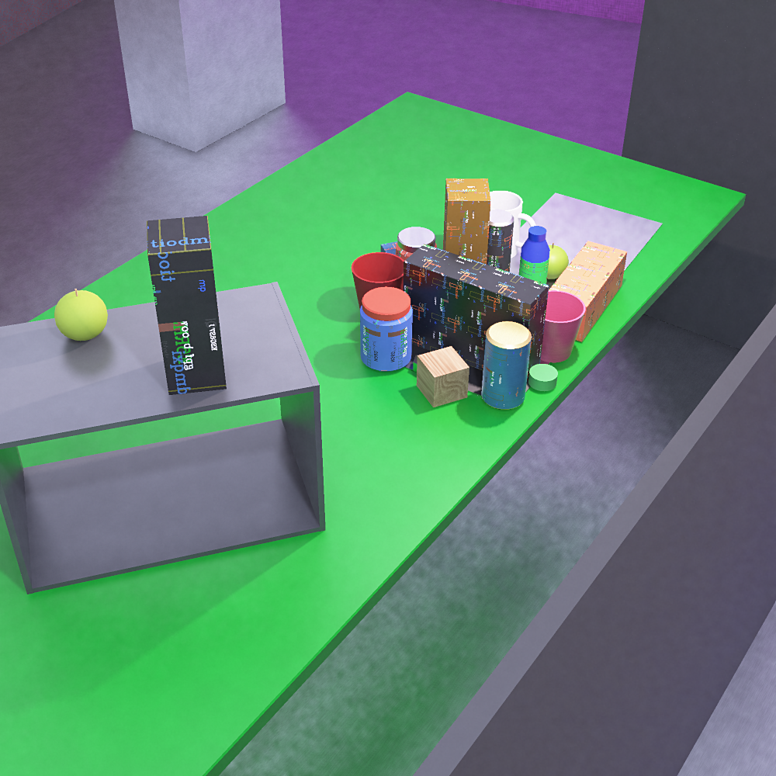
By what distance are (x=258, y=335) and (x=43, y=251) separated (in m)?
1.980

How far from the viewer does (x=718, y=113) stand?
2.550m

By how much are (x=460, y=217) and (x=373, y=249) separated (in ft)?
0.998

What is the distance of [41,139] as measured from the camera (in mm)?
3733

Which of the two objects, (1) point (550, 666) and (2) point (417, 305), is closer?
(1) point (550, 666)

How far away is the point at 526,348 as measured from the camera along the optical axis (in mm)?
1623

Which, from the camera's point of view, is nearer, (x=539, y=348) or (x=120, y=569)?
(x=120, y=569)

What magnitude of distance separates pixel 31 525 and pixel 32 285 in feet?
5.611

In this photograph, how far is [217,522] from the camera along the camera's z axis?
1.496 meters

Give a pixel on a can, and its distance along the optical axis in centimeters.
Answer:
[506,365], 163.0 centimeters

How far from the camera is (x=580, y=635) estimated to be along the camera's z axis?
919 millimetres

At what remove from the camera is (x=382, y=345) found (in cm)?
172.0

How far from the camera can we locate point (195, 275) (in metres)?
1.227

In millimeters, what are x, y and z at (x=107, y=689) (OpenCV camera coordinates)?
(-325, 349, 1298)

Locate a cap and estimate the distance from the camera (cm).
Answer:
[542,377], 171.7 cm

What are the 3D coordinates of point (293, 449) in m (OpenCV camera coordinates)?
(-0.134, 0.088, 1.594)

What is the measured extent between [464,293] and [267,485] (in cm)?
42.1

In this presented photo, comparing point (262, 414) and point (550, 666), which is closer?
point (550, 666)

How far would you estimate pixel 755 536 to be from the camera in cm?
159.6
